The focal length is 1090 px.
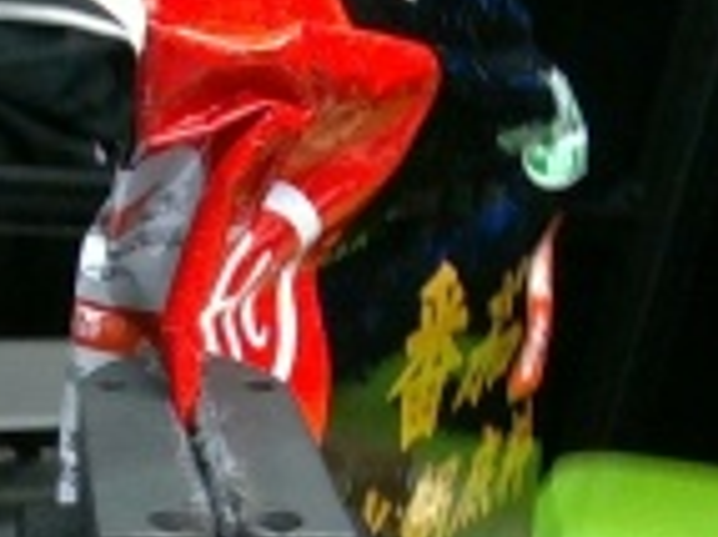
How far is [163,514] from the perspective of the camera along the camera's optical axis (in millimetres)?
81

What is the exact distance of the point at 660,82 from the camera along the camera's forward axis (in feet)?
5.116

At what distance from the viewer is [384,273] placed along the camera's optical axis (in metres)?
0.151

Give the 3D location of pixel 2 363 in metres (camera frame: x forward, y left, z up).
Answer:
(1.681, 0.568, -0.150)

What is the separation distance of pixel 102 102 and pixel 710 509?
99.8 centimetres

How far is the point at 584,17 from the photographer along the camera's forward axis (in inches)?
61.26

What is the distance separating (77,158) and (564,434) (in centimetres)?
84.5

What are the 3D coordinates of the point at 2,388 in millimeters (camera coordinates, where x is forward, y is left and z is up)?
(1692, 572, -192)

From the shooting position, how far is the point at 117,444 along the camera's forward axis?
90mm

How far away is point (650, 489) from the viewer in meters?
0.276

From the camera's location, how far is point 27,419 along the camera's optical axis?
1.737 meters

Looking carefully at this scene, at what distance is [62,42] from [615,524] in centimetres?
98.0

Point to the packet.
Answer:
(273, 77)

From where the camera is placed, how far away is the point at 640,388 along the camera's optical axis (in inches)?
63.70
